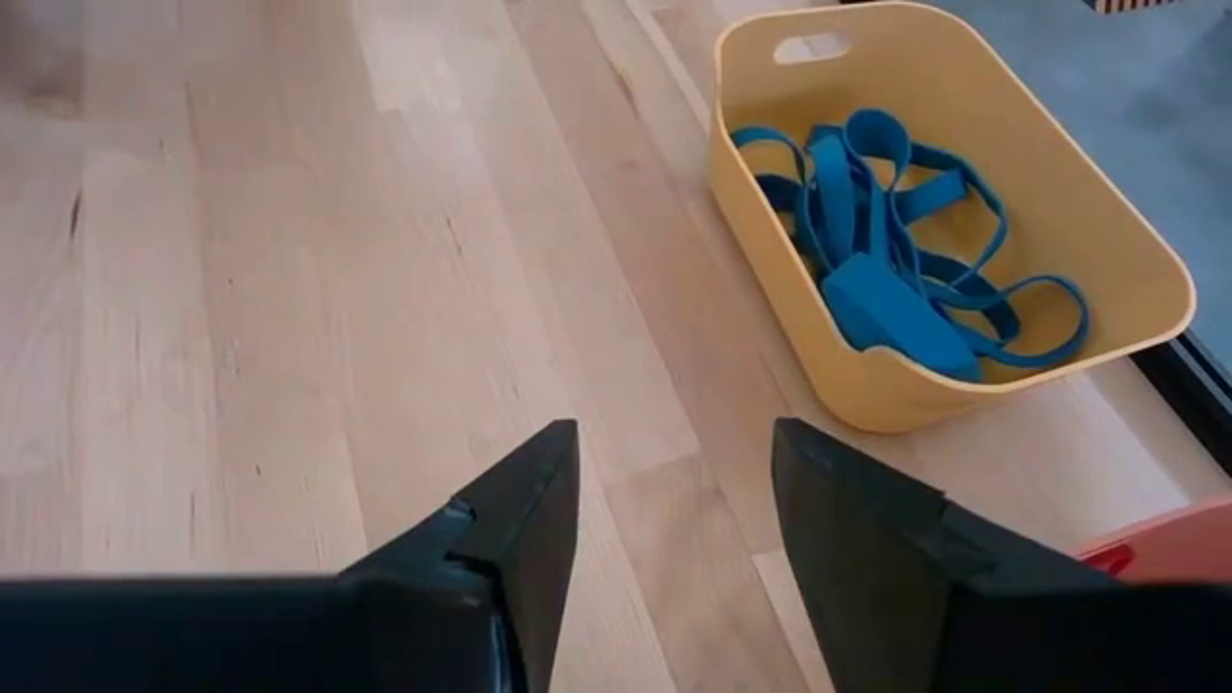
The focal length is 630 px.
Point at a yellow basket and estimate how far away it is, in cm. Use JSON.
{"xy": [905, 60], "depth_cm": 32.9}
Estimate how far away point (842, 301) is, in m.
0.23
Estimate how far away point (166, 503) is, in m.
0.23
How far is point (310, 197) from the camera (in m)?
0.31
